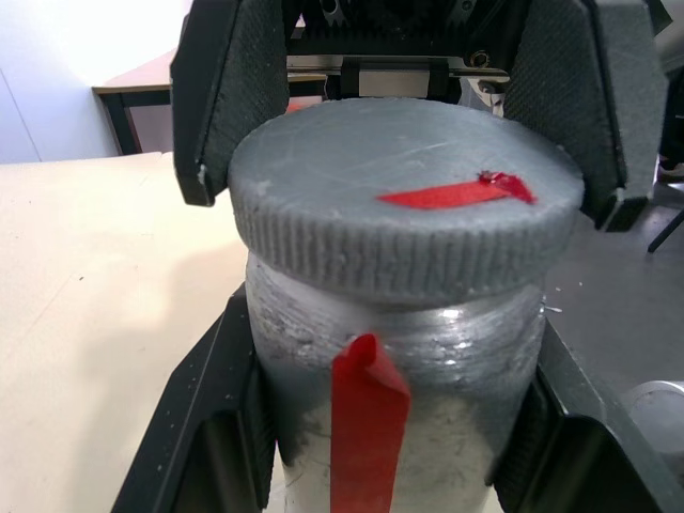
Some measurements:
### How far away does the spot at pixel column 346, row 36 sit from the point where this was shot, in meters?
0.099

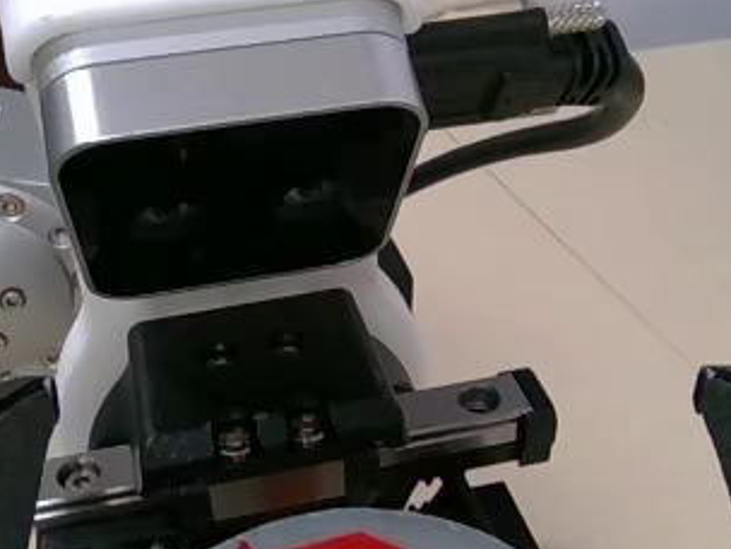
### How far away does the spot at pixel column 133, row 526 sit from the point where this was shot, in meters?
0.130

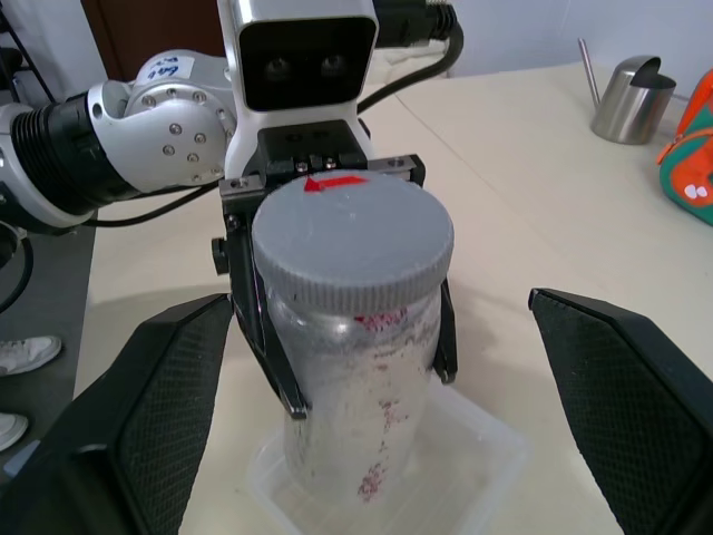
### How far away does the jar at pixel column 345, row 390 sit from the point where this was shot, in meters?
0.119

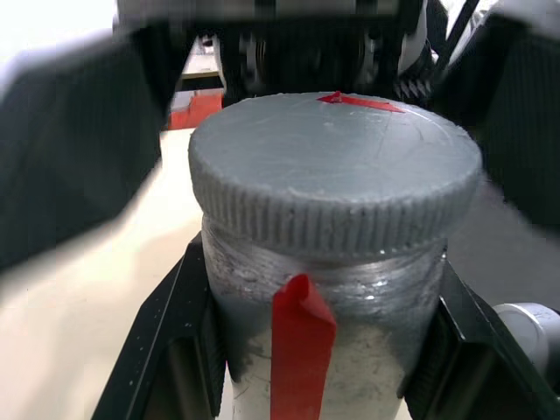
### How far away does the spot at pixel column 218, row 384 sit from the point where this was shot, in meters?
0.070

